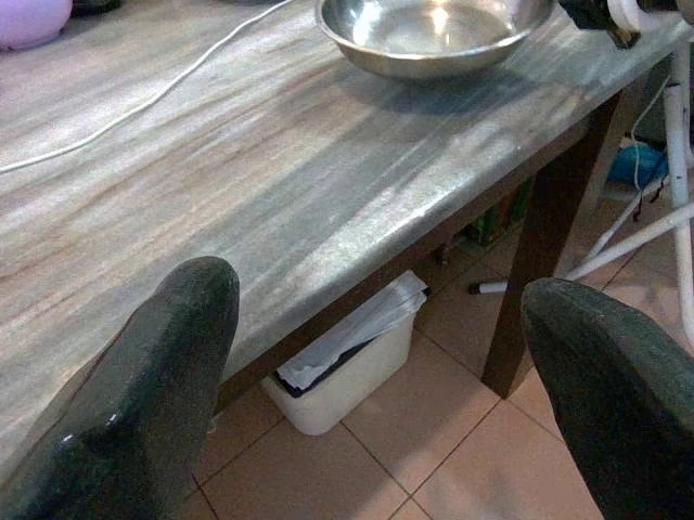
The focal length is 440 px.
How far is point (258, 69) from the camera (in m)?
0.357
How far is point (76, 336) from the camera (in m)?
0.182
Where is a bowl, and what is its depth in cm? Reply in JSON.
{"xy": [433, 31], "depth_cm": 34.0}
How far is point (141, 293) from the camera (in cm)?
19.6
